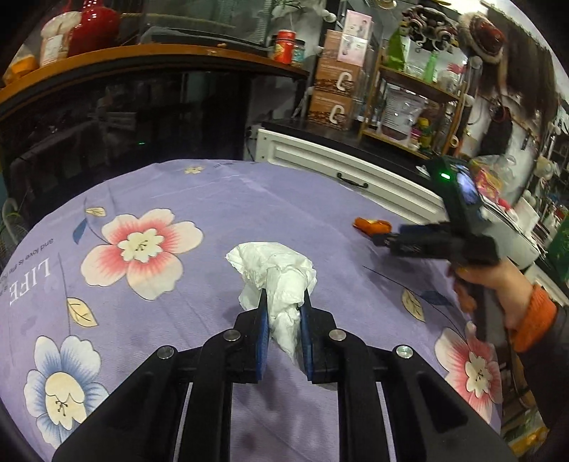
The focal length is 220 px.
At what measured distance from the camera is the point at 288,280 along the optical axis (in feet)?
0.363

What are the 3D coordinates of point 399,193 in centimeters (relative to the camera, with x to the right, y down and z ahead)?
(37.2, -14.8, 63.1)

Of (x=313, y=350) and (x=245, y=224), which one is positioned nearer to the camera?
(x=313, y=350)

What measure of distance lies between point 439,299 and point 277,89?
1.229 meters

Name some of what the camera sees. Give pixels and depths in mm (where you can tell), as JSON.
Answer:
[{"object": "crumpled white tissue", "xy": [276, 274], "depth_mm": 116}, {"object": "orange cuff", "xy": [533, 316]}, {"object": "peel", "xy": [372, 224], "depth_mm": 309}, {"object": "purple flowered tablecloth", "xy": [213, 198], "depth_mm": 326}]

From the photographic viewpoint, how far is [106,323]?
144 millimetres

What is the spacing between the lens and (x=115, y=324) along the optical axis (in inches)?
5.80

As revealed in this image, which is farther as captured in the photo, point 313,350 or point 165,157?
point 165,157

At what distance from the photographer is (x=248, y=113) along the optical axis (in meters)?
1.165

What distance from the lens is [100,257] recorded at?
19.8 centimetres

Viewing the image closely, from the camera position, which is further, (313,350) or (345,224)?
(345,224)

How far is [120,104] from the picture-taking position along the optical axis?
3.295 feet

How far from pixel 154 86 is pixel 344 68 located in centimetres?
128.1

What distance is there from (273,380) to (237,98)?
1.341 m

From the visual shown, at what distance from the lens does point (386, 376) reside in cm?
6.1

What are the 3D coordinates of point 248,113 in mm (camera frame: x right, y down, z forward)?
(-220, -766, 1163)

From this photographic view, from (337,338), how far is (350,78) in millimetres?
980

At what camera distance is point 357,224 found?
323 millimetres
